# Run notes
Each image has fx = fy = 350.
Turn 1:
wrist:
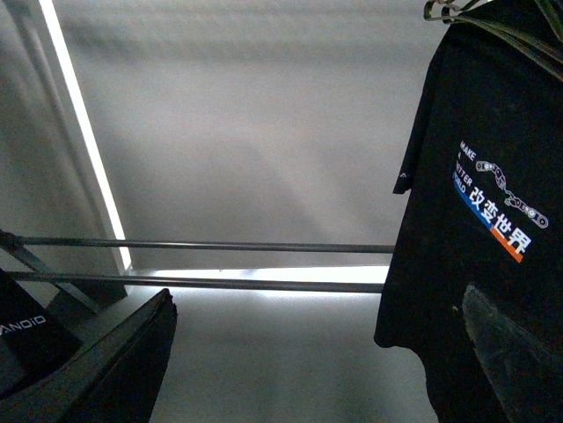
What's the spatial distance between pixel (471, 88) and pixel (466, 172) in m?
roughly 0.133 m
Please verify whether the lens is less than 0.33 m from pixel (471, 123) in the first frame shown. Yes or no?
no
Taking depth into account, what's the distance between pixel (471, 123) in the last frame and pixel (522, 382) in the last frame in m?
roughly 0.577 m
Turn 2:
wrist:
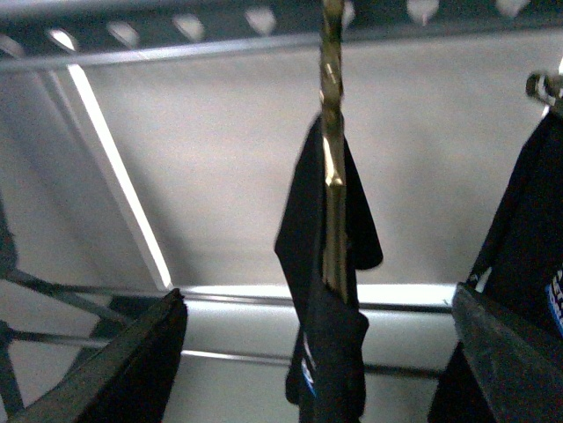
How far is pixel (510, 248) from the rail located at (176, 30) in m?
roughly 0.517 m
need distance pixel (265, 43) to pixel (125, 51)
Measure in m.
roughly 0.118 m
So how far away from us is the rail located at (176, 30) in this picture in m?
roughly 0.272 m
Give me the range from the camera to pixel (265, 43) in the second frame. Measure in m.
roughly 0.283 m
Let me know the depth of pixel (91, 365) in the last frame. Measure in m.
roughly 0.069 m
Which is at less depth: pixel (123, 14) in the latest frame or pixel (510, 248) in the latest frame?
pixel (123, 14) in the latest frame
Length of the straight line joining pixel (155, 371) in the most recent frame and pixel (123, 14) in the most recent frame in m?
roughly 0.272 m
